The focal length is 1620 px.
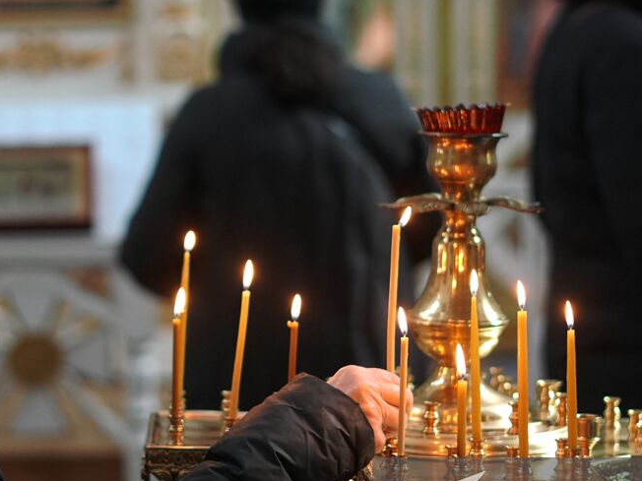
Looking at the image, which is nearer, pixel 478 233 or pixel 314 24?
pixel 478 233

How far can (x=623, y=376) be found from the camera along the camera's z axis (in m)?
2.65

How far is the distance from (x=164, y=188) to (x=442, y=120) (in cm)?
167

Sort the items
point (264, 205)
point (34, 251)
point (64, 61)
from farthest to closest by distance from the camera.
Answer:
point (64, 61)
point (34, 251)
point (264, 205)

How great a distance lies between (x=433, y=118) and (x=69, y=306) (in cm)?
378

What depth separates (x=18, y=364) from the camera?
17.1 feet

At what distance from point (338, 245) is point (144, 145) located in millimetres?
4125

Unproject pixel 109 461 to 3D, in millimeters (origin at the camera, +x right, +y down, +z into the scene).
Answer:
(-743, 778, 5716)

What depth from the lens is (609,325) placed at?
2.68m

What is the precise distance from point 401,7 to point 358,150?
177 inches

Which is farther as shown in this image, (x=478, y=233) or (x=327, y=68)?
(x=327, y=68)

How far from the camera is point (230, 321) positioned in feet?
10.1

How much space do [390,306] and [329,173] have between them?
170 centimetres

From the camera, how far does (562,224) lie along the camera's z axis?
275cm

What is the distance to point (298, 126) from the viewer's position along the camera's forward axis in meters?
3.09

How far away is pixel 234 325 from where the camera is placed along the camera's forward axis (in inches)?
123

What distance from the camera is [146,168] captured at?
23.4ft

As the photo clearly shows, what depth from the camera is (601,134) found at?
2.58 m

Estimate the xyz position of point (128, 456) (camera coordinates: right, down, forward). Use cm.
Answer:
(-58, 66, 493)

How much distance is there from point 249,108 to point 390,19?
14.8 ft

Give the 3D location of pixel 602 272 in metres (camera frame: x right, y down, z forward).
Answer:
(0.47, 0.05, 2.70)

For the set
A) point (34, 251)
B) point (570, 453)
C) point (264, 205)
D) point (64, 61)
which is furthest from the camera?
point (64, 61)
